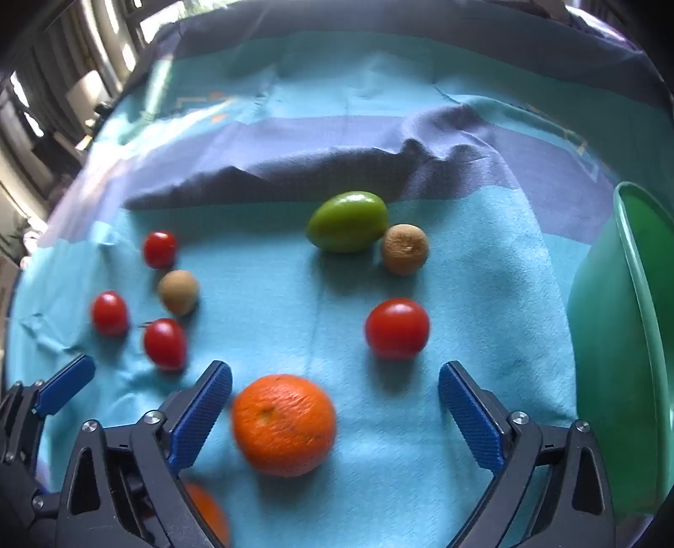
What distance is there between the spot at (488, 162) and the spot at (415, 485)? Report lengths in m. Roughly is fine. 0.17
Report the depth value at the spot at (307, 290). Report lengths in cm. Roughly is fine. 13
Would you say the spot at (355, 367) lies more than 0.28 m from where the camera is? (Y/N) N.
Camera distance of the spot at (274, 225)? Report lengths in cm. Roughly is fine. 15
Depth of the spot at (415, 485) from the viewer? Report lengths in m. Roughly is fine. 0.08
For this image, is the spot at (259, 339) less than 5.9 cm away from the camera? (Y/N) N.
